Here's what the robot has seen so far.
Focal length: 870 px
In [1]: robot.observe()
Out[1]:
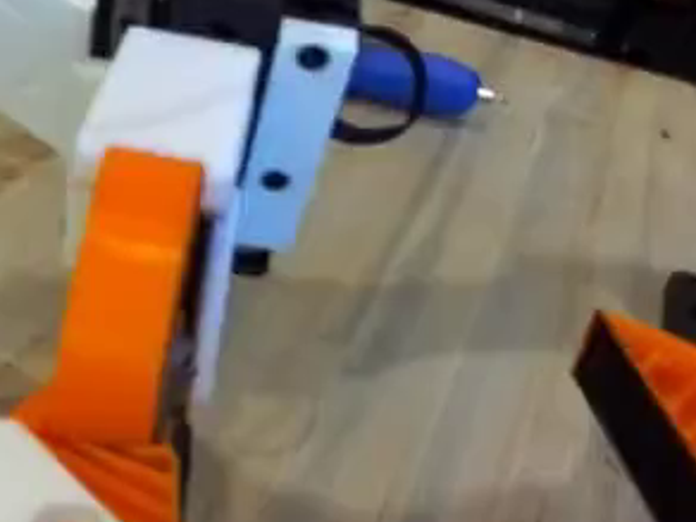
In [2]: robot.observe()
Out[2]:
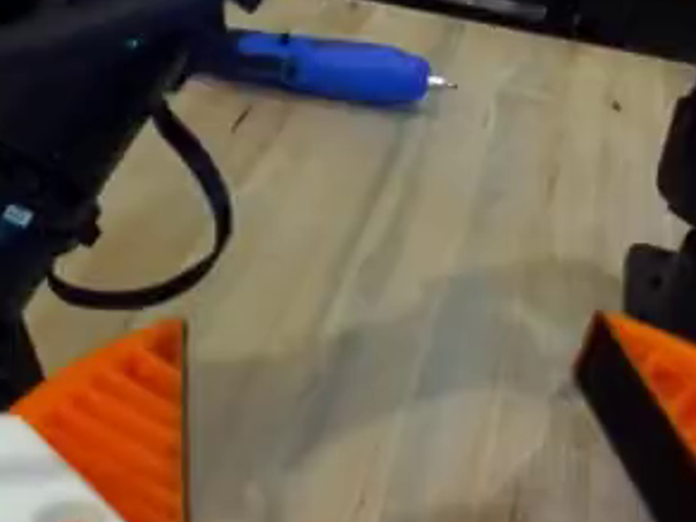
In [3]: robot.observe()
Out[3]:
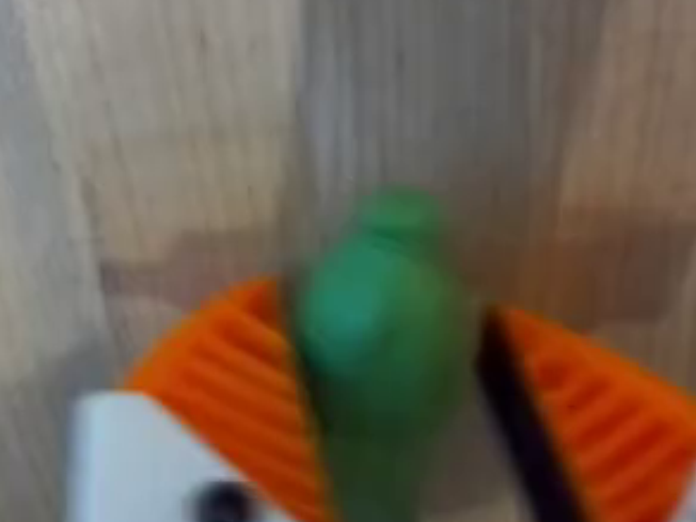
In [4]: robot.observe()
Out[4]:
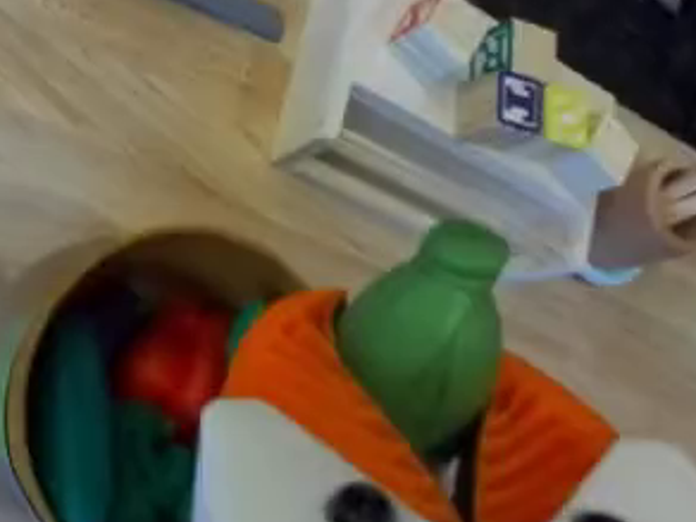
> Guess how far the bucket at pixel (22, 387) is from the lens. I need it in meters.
0.278 m
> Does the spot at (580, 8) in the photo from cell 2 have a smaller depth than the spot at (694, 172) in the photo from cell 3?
No
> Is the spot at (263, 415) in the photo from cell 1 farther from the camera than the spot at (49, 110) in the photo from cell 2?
Yes
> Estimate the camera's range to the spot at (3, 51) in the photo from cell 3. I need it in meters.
0.159 m
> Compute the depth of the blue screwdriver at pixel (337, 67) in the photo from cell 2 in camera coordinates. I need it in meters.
0.694 m
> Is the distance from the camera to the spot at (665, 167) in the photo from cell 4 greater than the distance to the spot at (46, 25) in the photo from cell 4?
Yes
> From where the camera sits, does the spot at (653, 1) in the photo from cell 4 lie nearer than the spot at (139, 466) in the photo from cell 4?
No
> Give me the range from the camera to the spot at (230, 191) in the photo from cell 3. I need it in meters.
0.182 m
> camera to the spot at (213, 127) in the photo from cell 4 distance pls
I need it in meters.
0.453 m
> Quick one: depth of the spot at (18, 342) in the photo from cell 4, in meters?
0.315 m
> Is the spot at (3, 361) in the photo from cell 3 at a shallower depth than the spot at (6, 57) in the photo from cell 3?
No
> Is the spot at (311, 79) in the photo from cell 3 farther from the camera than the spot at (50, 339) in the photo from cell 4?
No
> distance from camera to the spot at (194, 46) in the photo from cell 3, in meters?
0.166 m
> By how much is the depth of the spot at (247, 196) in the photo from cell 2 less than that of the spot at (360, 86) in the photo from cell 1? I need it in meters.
0.138 m
